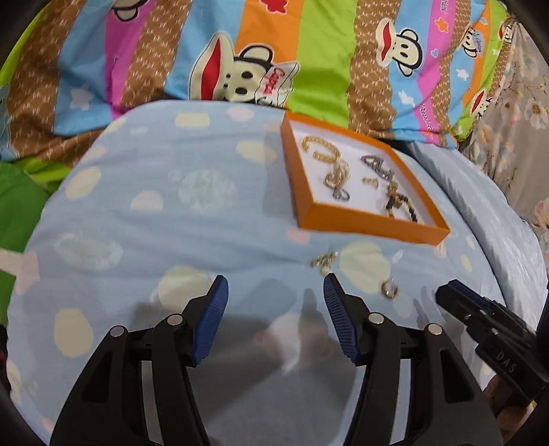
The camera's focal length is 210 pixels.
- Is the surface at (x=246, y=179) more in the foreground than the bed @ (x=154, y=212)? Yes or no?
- No.
